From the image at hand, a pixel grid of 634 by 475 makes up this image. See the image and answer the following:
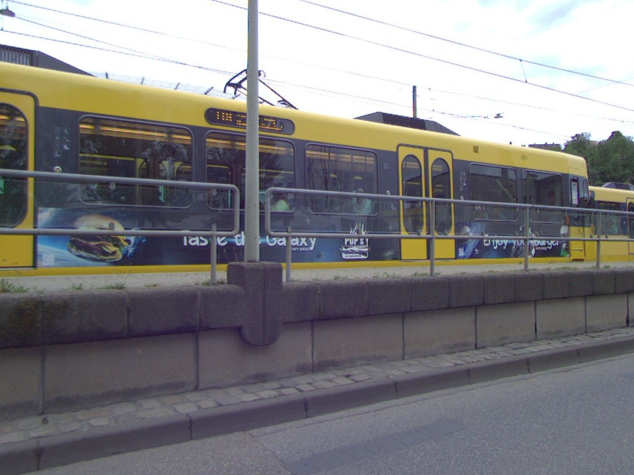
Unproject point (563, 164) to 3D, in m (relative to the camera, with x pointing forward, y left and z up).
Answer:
(11.77, -5.77, 1.64)

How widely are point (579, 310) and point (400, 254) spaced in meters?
2.85

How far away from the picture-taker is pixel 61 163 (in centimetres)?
583

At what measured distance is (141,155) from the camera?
28.8ft

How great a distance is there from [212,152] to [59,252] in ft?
13.6

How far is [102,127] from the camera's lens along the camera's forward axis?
7929 millimetres

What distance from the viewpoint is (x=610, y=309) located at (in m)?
7.90

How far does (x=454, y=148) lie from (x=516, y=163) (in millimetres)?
1963

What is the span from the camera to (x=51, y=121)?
5728 mm

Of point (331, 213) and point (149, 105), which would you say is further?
point (331, 213)

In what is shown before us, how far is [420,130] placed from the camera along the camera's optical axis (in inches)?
364

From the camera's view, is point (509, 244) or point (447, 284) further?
point (509, 244)

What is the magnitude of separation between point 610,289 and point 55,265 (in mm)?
7974

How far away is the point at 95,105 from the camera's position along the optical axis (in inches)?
239

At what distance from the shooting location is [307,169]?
1058cm

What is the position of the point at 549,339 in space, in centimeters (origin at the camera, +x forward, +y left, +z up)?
(665, -307, -129)

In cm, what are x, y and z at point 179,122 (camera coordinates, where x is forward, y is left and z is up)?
(666, 191, 154)

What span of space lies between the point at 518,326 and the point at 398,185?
317cm

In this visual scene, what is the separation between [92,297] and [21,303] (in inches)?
18.3

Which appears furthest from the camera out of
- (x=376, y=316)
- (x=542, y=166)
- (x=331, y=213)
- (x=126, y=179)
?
(x=542, y=166)

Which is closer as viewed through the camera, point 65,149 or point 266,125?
point 65,149

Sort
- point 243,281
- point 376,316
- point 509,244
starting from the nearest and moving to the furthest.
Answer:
point 243,281 < point 376,316 < point 509,244

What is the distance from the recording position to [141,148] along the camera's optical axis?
868cm
